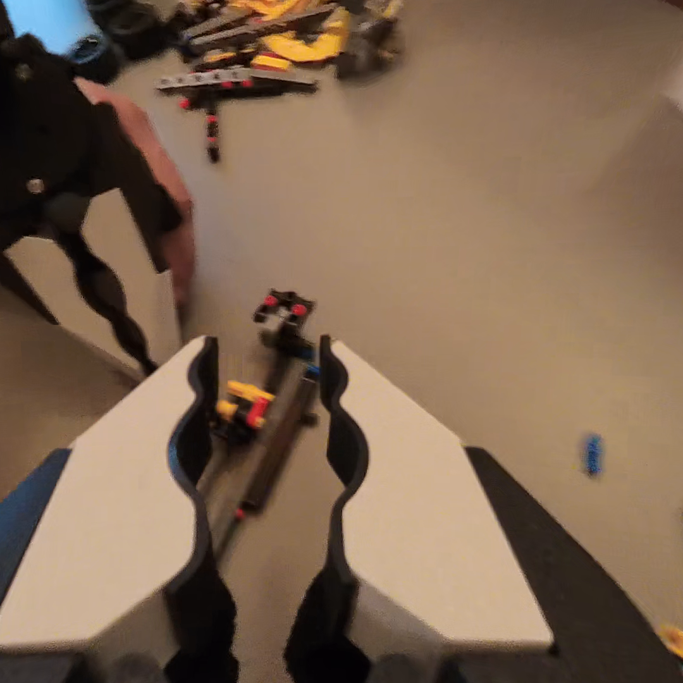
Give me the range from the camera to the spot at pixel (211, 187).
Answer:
about 35.3 cm
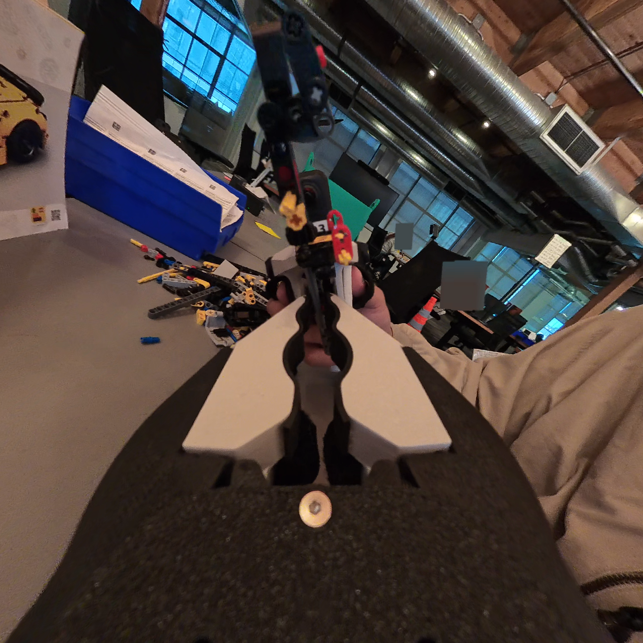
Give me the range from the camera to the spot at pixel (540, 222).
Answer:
about 489.6 cm
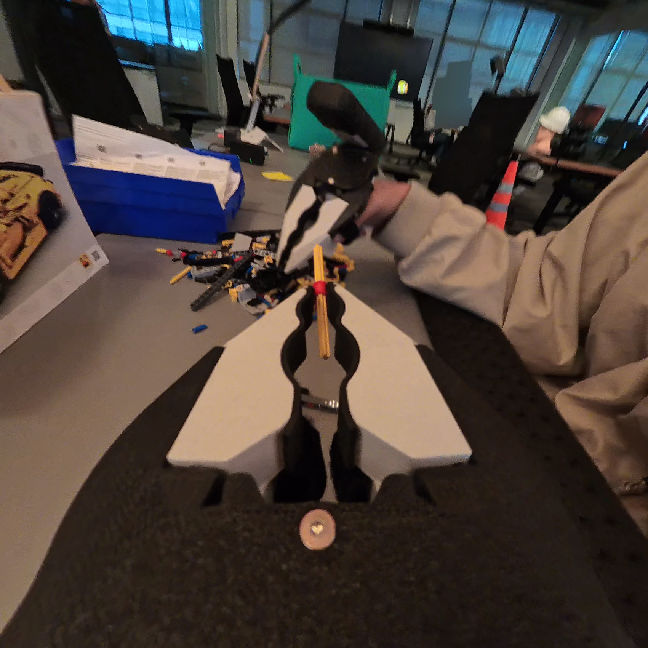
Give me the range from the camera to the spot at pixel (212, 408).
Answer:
about 7.6 cm
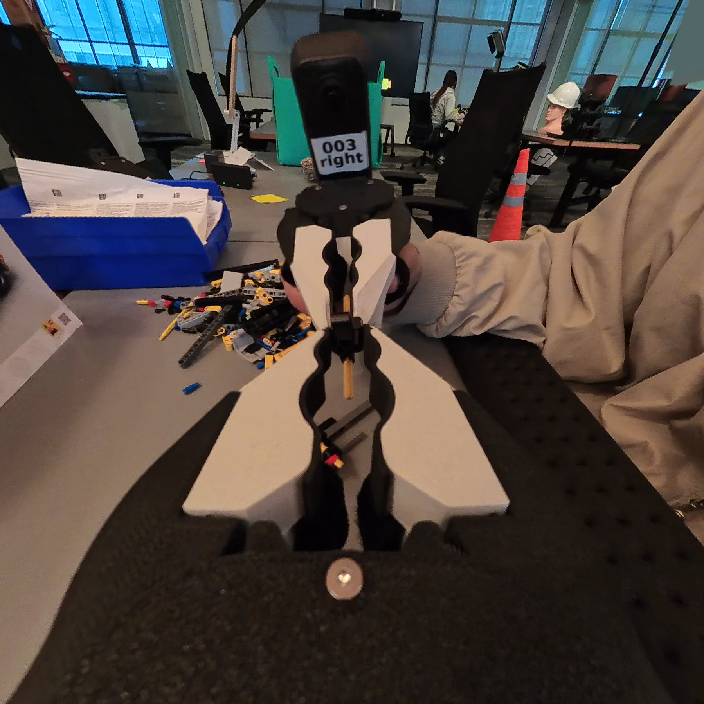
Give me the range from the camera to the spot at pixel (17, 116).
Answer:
about 93.3 cm
